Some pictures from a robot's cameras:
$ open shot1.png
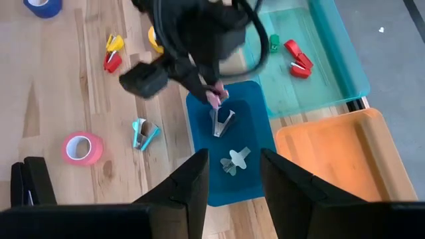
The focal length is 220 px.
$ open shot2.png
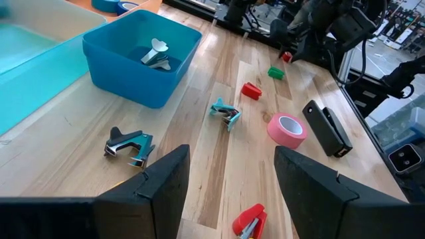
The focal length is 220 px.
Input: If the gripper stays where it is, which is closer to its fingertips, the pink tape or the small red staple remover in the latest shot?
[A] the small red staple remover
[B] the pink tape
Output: [A]
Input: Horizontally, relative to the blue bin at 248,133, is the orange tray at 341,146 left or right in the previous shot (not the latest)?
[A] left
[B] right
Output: [B]
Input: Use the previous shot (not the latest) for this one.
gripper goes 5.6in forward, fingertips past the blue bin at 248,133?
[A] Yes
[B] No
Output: [B]
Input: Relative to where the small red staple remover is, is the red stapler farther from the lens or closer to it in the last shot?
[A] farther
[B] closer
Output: [A]
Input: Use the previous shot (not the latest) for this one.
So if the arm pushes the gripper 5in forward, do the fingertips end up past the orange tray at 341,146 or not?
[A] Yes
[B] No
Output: [B]
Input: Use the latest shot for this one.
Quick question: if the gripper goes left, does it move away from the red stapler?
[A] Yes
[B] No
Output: [A]
